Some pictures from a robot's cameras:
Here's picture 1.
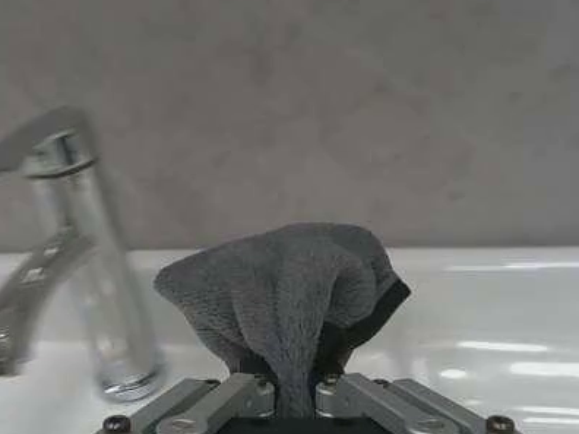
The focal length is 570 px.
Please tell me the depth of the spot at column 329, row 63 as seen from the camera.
About 34.1 cm from the camera.
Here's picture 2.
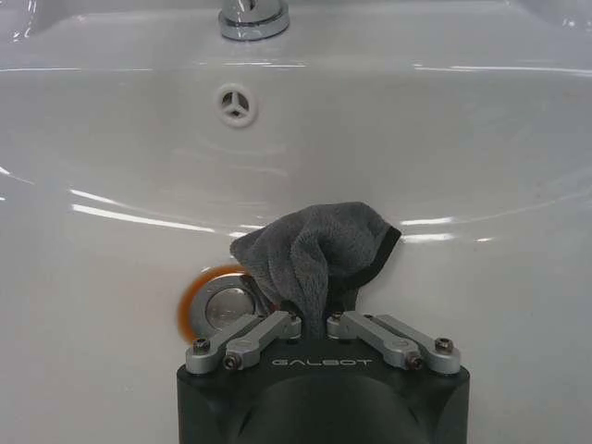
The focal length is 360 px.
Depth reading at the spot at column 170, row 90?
It's about 24.6 cm away.
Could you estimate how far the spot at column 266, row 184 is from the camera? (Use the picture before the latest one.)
38.3 cm.
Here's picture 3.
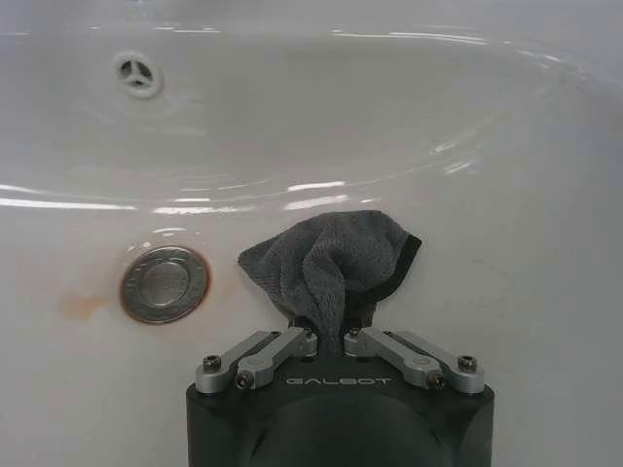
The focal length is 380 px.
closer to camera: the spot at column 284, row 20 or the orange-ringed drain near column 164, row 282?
The spot at column 284, row 20 is closer to the camera.
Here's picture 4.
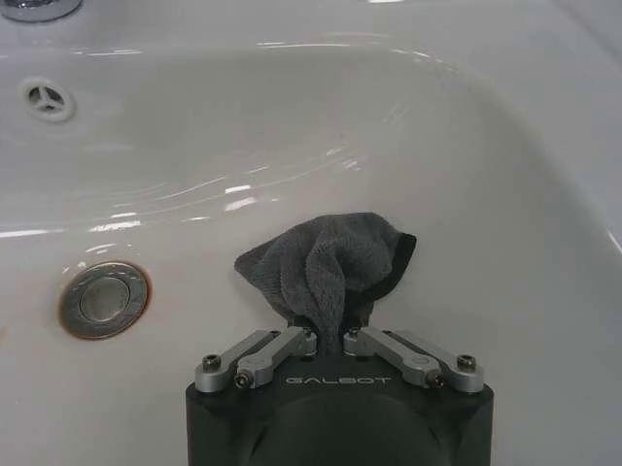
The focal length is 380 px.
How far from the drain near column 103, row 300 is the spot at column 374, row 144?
Around 22.5 cm.
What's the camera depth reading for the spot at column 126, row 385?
Its depth is about 24.5 cm.
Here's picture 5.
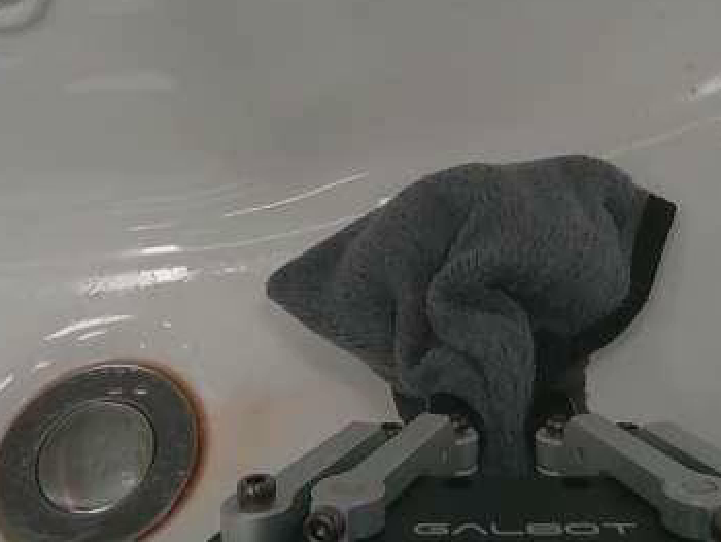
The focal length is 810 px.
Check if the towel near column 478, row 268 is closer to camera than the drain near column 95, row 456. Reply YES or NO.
YES
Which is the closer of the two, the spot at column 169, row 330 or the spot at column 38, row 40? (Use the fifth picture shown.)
That would be the spot at column 38, row 40.
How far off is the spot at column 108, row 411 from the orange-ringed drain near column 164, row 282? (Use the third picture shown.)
It comes to 8.4 cm.
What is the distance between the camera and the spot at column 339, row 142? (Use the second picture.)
24.0 cm.
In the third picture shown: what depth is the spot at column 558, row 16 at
Roughly 22.2 cm.
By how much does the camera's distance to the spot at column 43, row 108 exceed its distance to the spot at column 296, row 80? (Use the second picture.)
Around 4.0 cm deeper.
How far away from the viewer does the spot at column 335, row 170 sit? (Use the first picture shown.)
37.1 cm, roughly.
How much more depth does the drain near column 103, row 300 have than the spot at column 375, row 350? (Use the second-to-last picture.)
12.8 cm.
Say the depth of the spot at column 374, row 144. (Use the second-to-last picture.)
Approximately 27.4 cm.
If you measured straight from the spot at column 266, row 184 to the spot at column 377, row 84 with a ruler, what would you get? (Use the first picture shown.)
Estimated: 9.7 cm.
